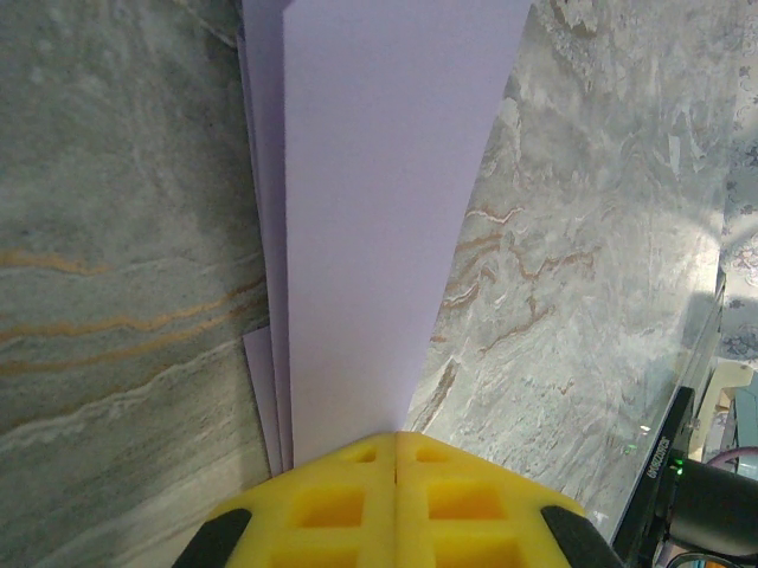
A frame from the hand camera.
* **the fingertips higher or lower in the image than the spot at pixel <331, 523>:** higher
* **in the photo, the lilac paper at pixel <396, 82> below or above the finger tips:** above
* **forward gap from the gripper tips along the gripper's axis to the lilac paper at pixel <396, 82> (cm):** 2.1
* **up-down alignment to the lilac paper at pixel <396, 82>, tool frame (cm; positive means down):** -6.9
